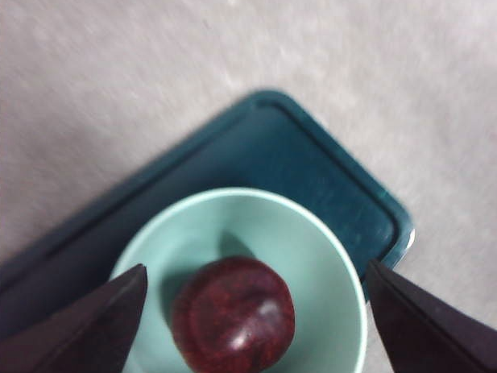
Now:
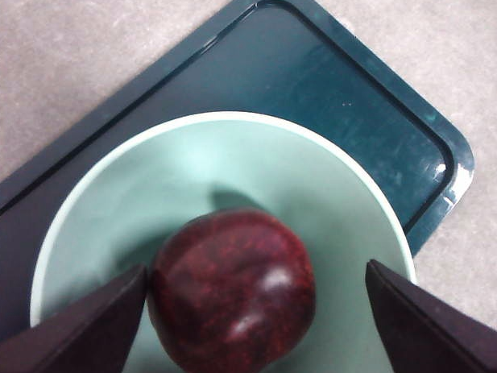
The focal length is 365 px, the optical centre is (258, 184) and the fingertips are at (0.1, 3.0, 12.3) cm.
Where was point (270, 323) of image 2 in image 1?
[264, 338]
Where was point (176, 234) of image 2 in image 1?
[202, 275]
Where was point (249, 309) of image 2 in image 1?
[251, 327]
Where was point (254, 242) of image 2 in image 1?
[255, 280]
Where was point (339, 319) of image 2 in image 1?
[311, 344]
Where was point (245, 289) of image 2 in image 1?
[249, 312]
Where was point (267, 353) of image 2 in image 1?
[261, 360]
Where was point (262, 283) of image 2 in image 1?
[261, 308]
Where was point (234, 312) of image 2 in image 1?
[241, 328]
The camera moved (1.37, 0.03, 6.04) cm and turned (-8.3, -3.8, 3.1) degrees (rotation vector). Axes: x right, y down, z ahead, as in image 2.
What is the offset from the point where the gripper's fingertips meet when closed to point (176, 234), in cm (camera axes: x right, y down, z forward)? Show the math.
Match in image 1: (202, 275)
Lens distortion: small
Corrected for the turn = (202, 275) rotated by (8.3, 3.8, -3.1) degrees = (231, 222)
Parallax in x = 231 - 176 = 55 px
Pixels from centre = 231 - 258 = -27 px
Depth = (focal length · move right - pixels from centre · move ahead) / parallax = (365 · 1.37 - (-27) · 6.04) / 55 = (500.05 - (-163.08)) / 55 = 663.13 / 55 = 12.1 cm
Right of the camera = (x - centre x) · depth / focal length = (176 - 258) · 12.1 / 365 = -2.7 cm
Down from the camera = (y - centre y) · depth / focal length = (234 - 184) · 12.1 / 365 = 1.7 cm
Offset = (right, down, depth) - fingertips = (-2.7, 1.7, 12.1) - (0.1, 3.0, 12.3) = (-2.8, -1.3, -0.2) cm
Between the fingers? maybe
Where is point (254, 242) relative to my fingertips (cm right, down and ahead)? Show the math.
Match in image 1: (255, 280)
Lens distortion: small
Corrected for the turn = (255, 280) rotated by (8.3, 3.8, -3.1) degrees = (283, 225)
Parallax in x = 283 - 254 = 29 px
Pixels from centre = 283 - 258 = 25 px
Depth = (focal length · move right - pixels from centre · move ahead) / parallax = (365 · 1.37 - 25 · 6.04) / 29 = (500.05 - 151) / 29 = 349.05 / 29 = 12.0 cm
Right of the camera = (x - centre x) · depth / focal length = (254 - 258) · 12.0 / 365 = -0.1 cm
Down from the camera = (y - centre y) · depth / focal length = (242 - 184) · 12.0 / 365 = 1.9 cm
Offset = (right, down, depth) - fingertips = (-0.1, 1.9, 12.0) - (0.1, 3.0, 12.3) = (-0.2, -1.1, -0.3) cm
Between the fingers? maybe
